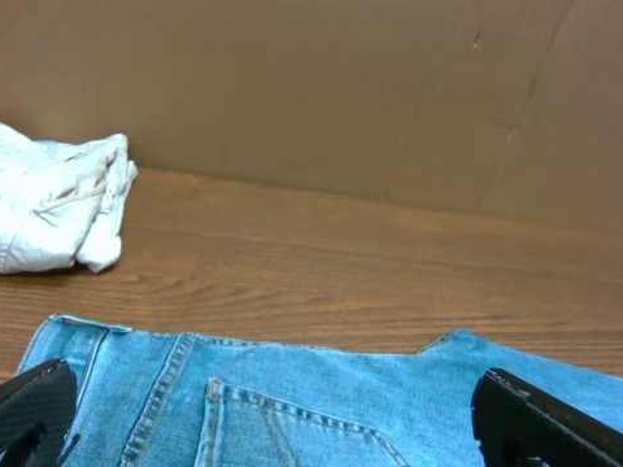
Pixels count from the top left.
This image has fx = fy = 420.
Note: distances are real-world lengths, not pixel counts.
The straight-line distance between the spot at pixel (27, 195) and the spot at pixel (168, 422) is 254 mm.
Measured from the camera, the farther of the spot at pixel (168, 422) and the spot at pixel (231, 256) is the spot at pixel (231, 256).
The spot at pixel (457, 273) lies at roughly 502 mm from the camera.
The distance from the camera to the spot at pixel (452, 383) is 328 mm.
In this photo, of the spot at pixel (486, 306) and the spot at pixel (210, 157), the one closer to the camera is the spot at pixel (486, 306).
